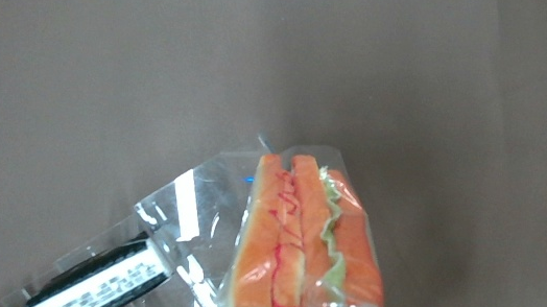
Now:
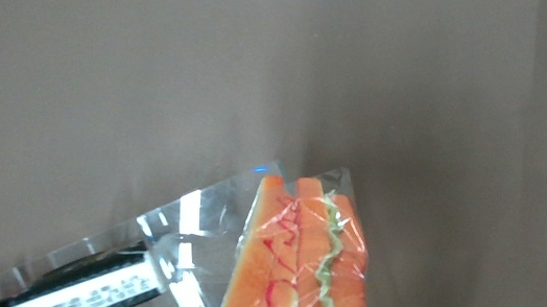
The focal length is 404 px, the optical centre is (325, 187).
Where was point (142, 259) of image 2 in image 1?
[145, 246]
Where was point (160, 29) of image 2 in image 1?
[130, 35]
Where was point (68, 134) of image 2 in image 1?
[55, 150]
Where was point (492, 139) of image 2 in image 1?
[469, 95]
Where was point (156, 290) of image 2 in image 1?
[163, 275]
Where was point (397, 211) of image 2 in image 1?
[387, 178]
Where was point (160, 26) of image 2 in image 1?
[129, 32]
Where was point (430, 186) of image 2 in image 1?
[416, 149]
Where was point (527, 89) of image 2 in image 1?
[496, 41]
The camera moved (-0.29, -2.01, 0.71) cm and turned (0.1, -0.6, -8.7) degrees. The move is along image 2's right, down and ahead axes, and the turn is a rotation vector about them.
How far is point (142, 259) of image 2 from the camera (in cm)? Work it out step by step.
In image 1: (145, 246)
Lens distortion: small
With the camera's turn undone = (145, 246) rotated by (-0.1, 0.6, 8.7) degrees = (143, 219)
Disparity in y = 219 - 259 = -40 px
Pixels from centre = 219 - 187 = 32 px
Depth = (focal length * move down - pixels from centre * move ahead) / disparity = (404 * (-2.01) - 32 * 0.71) / (-40) = (-812.04 - 22.72) / (-40) = -834.76 / (-40) = 20.9 cm
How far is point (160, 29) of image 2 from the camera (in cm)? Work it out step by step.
In image 1: (130, 35)
Lens distortion: small
With the camera's turn undone = (130, 35) rotated by (-0.1, 0.6, 8.7) degrees = (160, 9)
Disparity in y = 9 - 29 = -20 px
Pixels from centre = 9 - 187 = -178 px
Depth = (focal length * move down - pixels from centre * move ahead) / disparity = (404 * (-2.01) - (-178) * 0.71) / (-20) = (-812.04 - (-126.38)) / (-20) = -685.66 / (-20) = 34.3 cm
